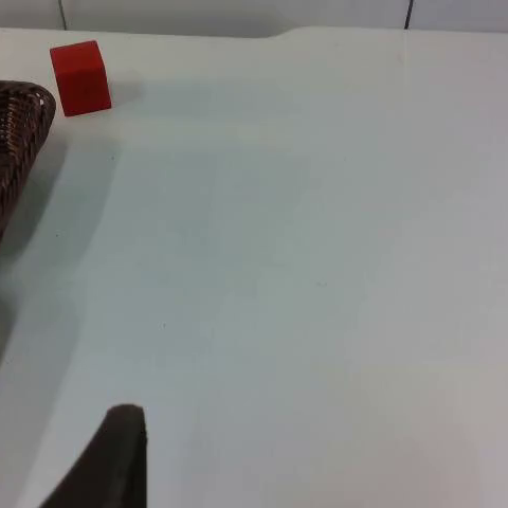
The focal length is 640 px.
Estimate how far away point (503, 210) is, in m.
0.532
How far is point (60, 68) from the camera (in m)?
0.624
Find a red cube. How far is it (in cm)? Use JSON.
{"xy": [80, 77], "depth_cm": 62.6}
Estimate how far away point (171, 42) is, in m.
0.734
